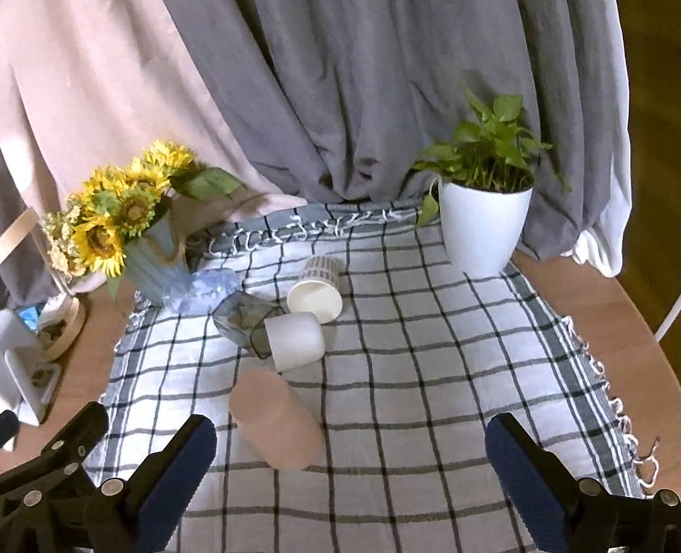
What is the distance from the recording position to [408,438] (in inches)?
12.51

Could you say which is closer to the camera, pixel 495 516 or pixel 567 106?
pixel 495 516

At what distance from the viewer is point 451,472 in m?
0.279

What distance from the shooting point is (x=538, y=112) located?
40.0 centimetres

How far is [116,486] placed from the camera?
60mm

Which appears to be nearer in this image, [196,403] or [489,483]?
[489,483]

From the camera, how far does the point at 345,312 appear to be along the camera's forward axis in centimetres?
47.4

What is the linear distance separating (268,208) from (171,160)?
0.250m

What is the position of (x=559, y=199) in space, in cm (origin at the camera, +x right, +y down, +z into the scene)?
(34.6, -13.6, 43.9)

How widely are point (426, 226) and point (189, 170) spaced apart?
44.2 cm

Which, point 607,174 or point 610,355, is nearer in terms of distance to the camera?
point 610,355

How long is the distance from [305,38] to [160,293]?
1.590 feet

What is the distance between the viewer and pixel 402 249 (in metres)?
0.570

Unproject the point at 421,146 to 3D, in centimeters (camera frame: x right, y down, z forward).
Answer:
(14.2, -23.7, 55.3)

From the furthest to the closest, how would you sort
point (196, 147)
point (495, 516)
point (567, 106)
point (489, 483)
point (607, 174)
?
point (196, 147) > point (607, 174) > point (567, 106) > point (489, 483) > point (495, 516)

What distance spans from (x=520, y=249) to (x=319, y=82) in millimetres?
443

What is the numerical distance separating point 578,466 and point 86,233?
68.4 cm

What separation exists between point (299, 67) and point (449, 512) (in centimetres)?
61.0

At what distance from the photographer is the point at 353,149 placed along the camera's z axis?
0.571 metres

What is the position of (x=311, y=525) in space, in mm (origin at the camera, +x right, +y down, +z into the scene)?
(-31, 242, 256)

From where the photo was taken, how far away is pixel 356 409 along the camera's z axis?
0.354 meters

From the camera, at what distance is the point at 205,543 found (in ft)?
0.799

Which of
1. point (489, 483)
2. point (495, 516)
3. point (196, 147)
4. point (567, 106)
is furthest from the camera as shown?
point (196, 147)
